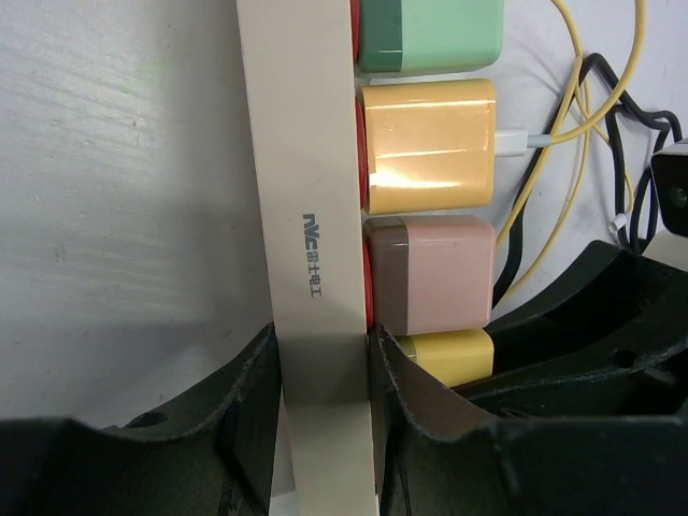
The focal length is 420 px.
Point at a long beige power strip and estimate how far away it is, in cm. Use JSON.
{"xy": [295, 40], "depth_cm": 10.5}
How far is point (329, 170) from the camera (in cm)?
11.5
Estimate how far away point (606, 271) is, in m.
0.19
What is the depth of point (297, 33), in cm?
10.4
